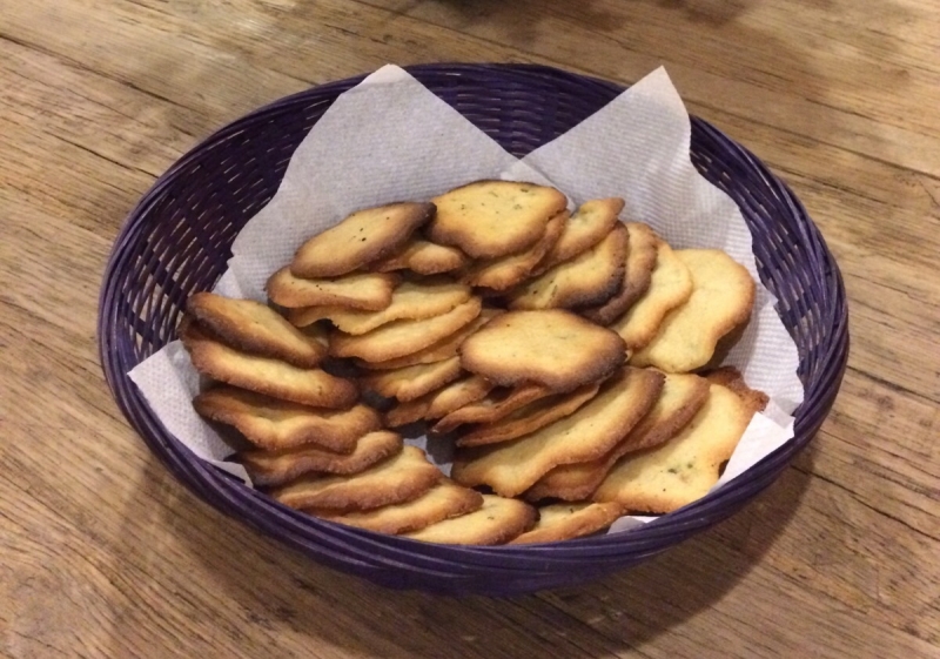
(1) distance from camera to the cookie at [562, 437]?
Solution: The cookie at [562, 437] sits about 409 mm away.
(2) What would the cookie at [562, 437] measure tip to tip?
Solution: Somewhere around 70 mm.
